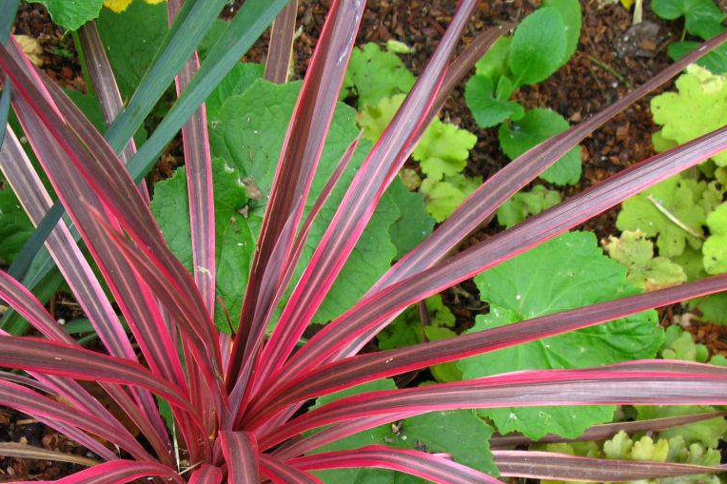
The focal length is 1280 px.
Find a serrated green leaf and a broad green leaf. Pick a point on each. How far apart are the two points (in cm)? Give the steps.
Serrated green leaf: at (553, 294), depth ≈ 125.7 cm
Broad green leaf: at (253, 176), depth ≈ 117.0 cm
Difference in the image plane ≈ 31.1 cm
Depth difference = 125.7 - 117.0 = 8.7 cm
Straight-line distance = √(difference in the image plane² + depth difference²) = √(31.1² + 8.7²) = 32.3 cm
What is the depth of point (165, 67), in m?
1.03
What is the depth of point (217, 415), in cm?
110.2
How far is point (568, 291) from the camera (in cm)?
125.5
